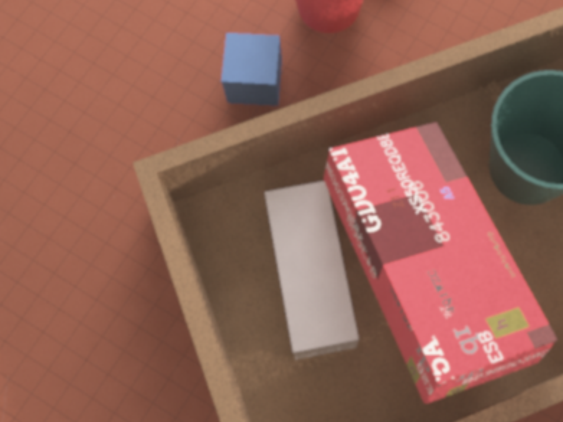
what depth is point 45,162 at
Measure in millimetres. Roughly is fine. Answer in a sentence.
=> I'd estimate 688 millimeters.
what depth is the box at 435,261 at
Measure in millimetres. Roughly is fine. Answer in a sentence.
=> I'd estimate 549 millimeters.
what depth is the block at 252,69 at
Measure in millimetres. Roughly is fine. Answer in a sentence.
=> I'd estimate 655 millimeters.
